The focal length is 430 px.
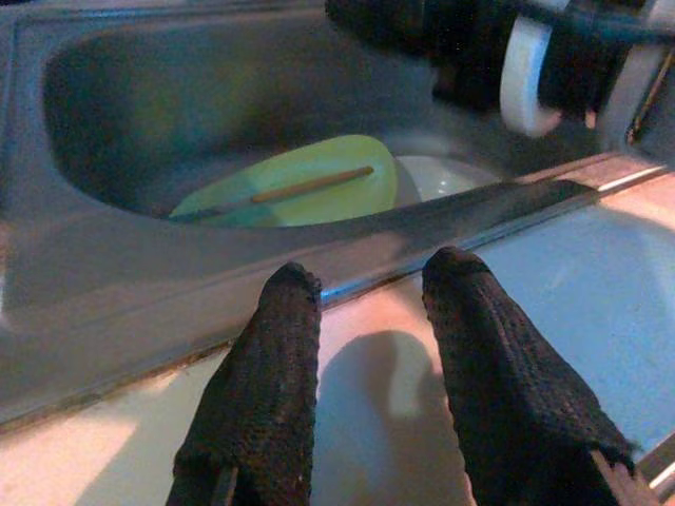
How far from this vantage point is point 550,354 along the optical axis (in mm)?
65

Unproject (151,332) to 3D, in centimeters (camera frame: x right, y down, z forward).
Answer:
(-4.6, 1.9, 10.5)

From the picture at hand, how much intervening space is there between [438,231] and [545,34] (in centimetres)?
7.1

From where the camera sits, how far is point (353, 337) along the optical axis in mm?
117

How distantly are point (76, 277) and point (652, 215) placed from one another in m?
0.210

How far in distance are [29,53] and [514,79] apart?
322mm

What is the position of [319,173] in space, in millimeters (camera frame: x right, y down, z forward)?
(-19, -78, 403)

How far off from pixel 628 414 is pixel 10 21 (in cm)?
46.8

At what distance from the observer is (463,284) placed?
0.266 ft

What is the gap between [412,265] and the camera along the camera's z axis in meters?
0.132

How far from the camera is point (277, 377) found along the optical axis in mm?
65

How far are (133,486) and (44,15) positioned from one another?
0.429 m

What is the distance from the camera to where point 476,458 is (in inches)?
2.72

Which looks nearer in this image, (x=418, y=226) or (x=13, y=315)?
(x=13, y=315)

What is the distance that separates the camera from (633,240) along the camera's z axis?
15.8 cm

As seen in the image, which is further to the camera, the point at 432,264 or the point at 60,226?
the point at 60,226

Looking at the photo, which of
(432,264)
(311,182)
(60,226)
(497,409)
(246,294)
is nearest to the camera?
(497,409)

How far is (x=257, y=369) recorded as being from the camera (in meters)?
0.066

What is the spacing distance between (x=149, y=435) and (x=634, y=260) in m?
0.160

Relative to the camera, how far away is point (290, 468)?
0.198 ft

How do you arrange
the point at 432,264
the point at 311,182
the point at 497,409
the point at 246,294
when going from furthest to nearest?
the point at 311,182 > the point at 246,294 > the point at 432,264 > the point at 497,409

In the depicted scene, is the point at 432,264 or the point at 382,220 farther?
the point at 382,220

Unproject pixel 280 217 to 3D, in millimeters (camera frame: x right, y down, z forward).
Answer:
(-55, -35, 394)
